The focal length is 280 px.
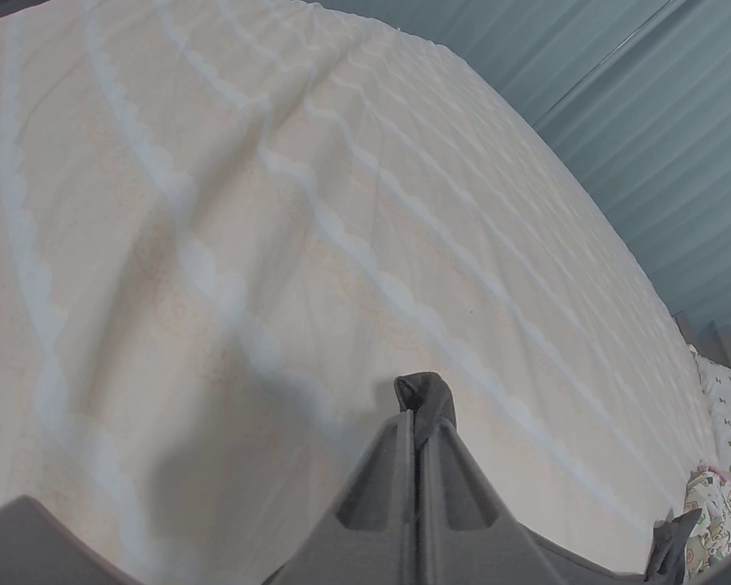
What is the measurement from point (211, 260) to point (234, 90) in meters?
0.153

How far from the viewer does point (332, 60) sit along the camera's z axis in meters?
0.257

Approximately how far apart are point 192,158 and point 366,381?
0.486ft

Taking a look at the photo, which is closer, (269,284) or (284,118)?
(269,284)

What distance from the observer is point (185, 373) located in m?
0.094

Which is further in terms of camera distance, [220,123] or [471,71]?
[471,71]

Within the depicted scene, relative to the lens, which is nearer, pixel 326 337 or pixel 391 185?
pixel 326 337

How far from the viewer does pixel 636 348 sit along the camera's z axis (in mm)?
335

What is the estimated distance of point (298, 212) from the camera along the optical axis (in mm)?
150

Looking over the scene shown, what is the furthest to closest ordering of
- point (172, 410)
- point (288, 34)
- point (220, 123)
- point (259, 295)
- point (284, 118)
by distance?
point (288, 34)
point (284, 118)
point (220, 123)
point (259, 295)
point (172, 410)

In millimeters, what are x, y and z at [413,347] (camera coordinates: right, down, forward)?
(25, 30, 148)

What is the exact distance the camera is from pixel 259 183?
0.147 metres

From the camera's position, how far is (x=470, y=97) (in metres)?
0.514

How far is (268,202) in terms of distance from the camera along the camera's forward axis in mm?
143

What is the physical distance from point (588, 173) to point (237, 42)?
1.329m

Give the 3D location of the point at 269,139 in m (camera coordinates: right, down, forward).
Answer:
(-0.064, -0.096, 0.166)

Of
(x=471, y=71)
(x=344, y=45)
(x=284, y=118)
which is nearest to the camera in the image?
(x=284, y=118)

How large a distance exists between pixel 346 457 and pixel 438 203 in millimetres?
197

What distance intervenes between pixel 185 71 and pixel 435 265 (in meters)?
0.244

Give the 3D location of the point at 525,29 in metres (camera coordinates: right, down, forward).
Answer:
(0.613, -1.087, 0.755)

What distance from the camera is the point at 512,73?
89.4 cm

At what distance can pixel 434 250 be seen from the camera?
19.4 centimetres

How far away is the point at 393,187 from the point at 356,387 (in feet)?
0.486
